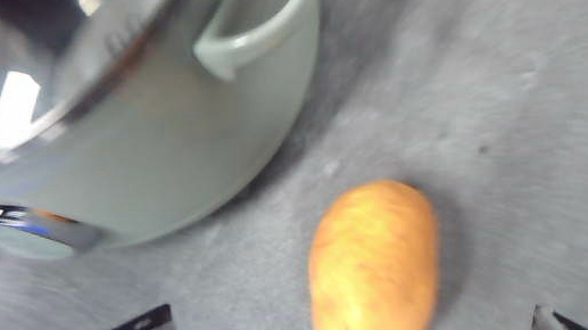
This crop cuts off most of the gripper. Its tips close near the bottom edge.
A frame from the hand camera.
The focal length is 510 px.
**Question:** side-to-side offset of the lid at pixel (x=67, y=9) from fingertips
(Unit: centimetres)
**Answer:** 17.5 centimetres to the left

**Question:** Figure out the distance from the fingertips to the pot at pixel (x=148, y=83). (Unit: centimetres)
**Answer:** 11.7 centimetres

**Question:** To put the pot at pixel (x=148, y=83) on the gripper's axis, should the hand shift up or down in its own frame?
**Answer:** up

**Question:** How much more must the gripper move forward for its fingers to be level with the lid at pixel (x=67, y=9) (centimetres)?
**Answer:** 22.3 centimetres

